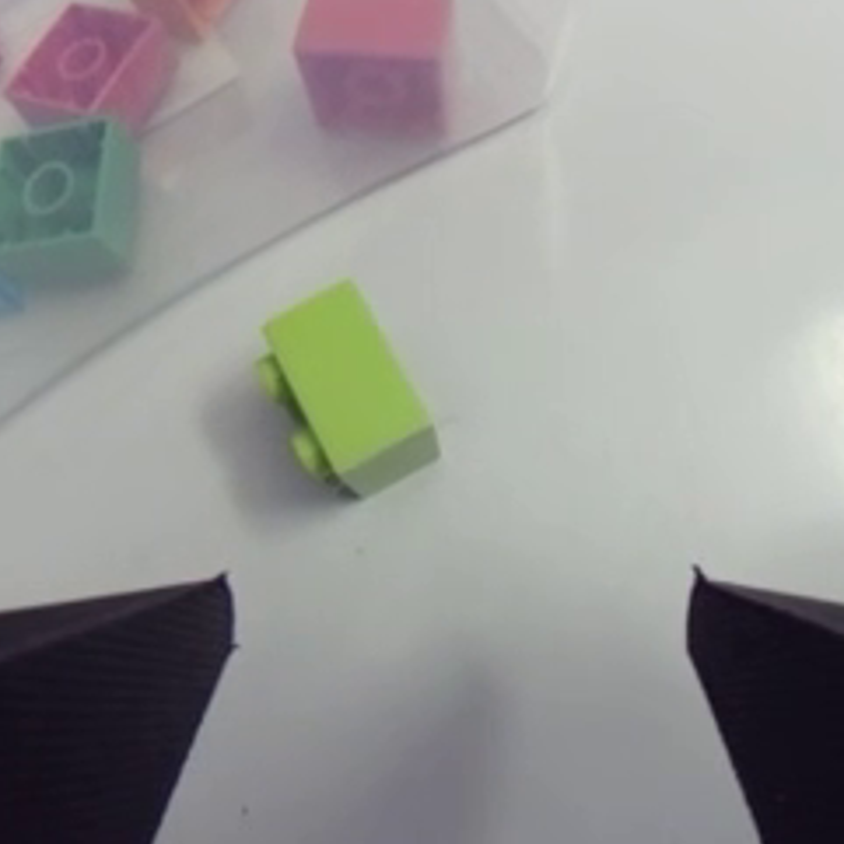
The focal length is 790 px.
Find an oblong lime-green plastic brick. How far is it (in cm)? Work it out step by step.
Position in the image: (344, 393)
Opposite edges: (296, 421), (400, 362)
Span in pixels = √((400 - 296)² + (421 - 362)²) = 120 px
Actual span ≈ 2.1 cm
Depth = focal length · actual span / span in pixels = 790 · 2.1 / 120 = 13.8 cm
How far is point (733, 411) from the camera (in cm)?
16.5
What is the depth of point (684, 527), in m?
0.159
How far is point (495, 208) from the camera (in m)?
0.179
